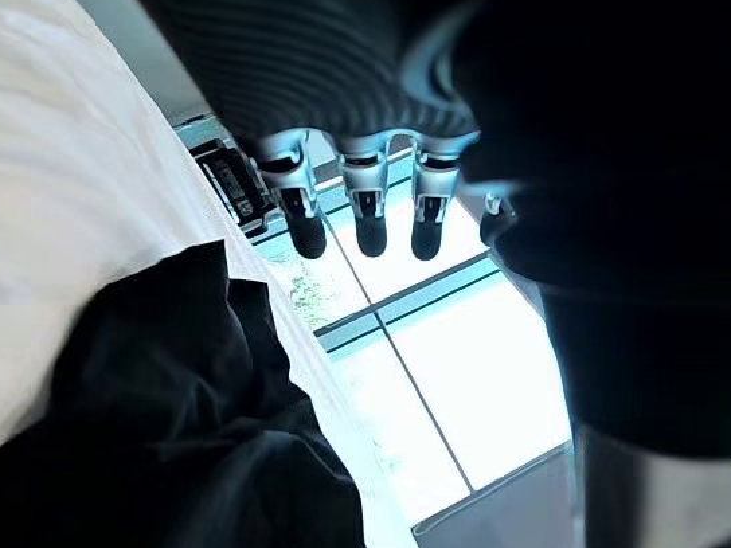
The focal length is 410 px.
**From this vantage point, how far off is the point at x=460, y=100, in millimetres? Answer in JSON.**
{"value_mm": 68}

**From this vantage point, how far off is the navy cloth at pixel x=174, y=460, in millimetres? Answer in JSON.**
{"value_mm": 143}

**From this vantage point, how far off is the point at x=472, y=187, in millimetres? Answer in JSON.**
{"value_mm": 66}

**From this vantage point, how far off is the point at x=26, y=355, in millimetres? Answer in JSON.**
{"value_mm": 161}

**From this vantage point, how far off is the point at x=83, y=380, in millimetres? Answer in JSON.**
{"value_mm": 158}

**From this vantage point, how far off is the point at x=565, y=331, in millimetres? Answer in JSON.**
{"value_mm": 58}

**How far off is the point at x=8, y=265 from whoever took this picture, in millimetres? Answer in JSON.**
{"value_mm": 175}

**Estimate the camera's range to the point at x=40, y=313. (Unit: millimetres) Answer in JSON.**
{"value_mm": 177}

